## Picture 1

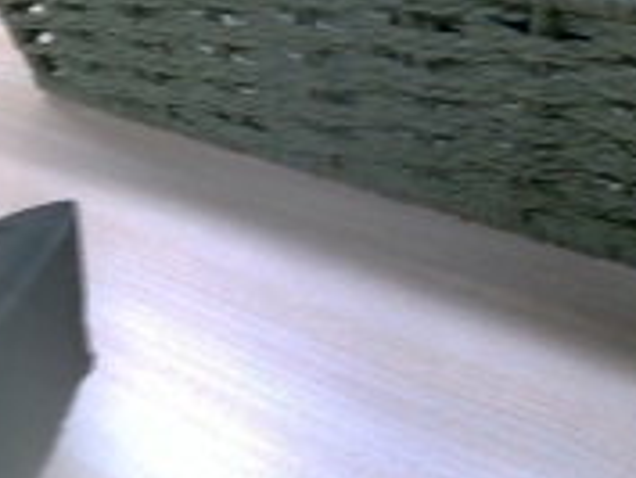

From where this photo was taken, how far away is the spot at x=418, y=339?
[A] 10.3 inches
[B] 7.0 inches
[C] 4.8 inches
B
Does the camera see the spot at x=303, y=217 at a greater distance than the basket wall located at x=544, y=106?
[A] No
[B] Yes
B
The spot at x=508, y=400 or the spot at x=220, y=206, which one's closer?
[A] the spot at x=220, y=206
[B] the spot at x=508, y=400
B
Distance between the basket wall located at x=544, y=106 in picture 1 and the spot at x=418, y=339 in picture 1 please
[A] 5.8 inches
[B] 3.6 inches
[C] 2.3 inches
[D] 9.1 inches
C
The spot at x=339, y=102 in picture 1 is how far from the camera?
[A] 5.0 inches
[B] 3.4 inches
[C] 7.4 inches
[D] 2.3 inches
C
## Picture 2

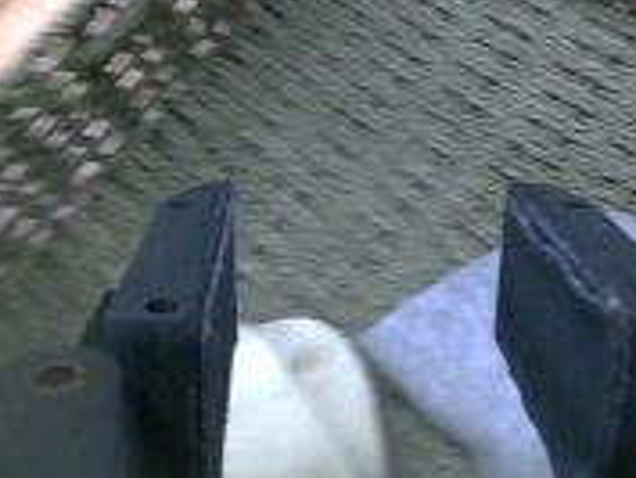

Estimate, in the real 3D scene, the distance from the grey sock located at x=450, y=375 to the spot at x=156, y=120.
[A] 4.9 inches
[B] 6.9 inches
A
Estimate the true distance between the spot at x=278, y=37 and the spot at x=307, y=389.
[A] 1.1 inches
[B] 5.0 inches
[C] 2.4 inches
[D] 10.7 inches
B
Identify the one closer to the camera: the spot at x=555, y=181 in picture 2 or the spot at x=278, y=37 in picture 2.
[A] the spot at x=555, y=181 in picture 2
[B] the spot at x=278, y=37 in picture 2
A
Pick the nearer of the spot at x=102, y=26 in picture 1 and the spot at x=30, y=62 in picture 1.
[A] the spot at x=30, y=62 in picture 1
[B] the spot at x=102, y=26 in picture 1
B
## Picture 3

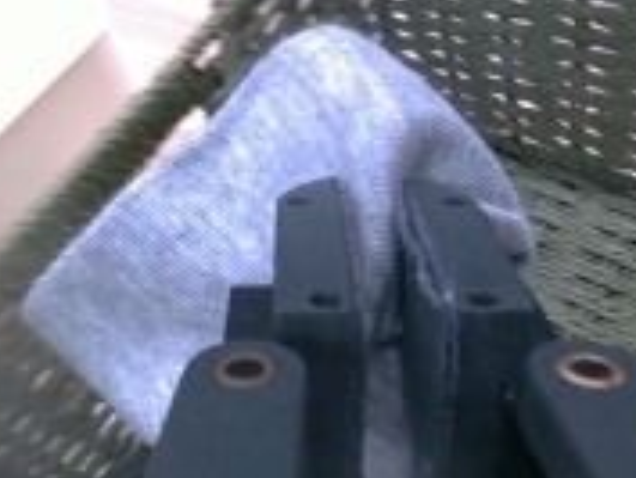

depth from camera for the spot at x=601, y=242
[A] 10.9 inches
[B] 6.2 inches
A
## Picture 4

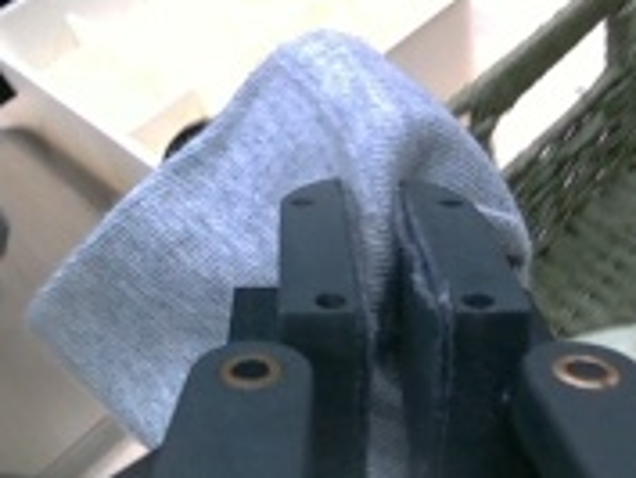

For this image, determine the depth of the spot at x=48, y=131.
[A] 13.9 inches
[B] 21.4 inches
B
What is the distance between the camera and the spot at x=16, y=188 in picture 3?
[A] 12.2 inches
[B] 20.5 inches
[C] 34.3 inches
A
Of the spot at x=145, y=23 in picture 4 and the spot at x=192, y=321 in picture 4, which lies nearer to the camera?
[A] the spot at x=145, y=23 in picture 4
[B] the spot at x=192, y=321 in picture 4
B
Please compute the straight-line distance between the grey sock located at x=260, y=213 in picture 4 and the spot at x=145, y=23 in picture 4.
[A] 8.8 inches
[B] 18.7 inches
B
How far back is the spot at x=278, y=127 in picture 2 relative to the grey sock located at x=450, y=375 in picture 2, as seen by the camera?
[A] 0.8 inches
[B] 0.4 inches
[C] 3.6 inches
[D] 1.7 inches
D
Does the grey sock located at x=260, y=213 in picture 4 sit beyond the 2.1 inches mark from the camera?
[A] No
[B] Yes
B
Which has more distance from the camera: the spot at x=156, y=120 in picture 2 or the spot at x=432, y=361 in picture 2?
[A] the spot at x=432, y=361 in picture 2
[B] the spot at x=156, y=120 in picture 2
B
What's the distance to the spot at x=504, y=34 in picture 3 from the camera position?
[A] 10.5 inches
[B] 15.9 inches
A
